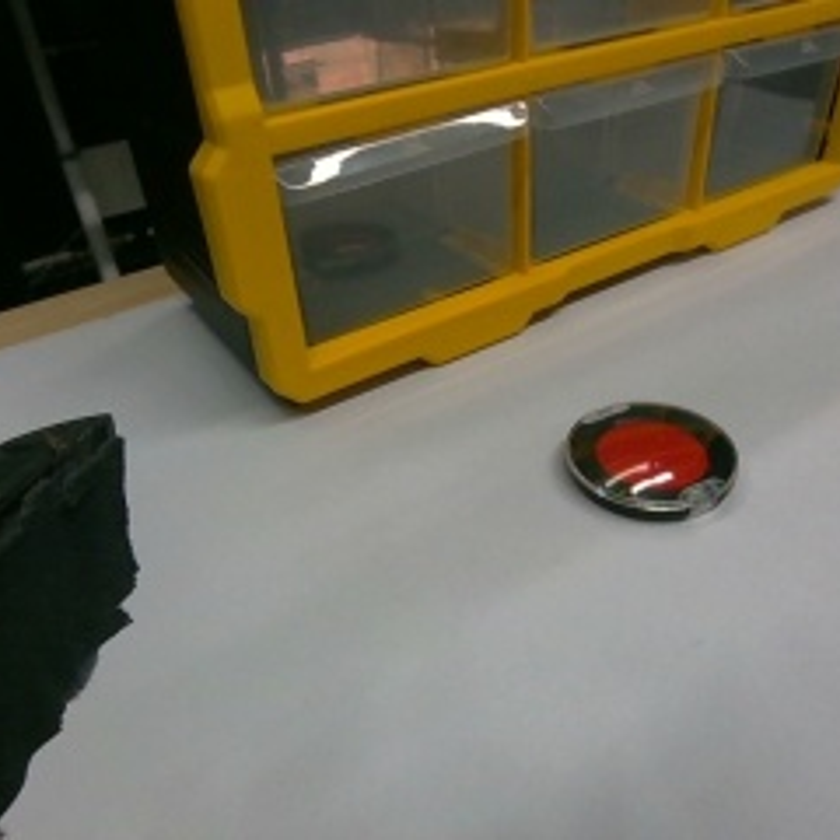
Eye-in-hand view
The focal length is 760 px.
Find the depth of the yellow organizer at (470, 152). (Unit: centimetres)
30.5
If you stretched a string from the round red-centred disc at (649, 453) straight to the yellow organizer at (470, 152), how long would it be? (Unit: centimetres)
13.9
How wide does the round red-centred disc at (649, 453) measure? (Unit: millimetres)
60
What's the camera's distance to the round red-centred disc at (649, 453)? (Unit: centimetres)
28.0
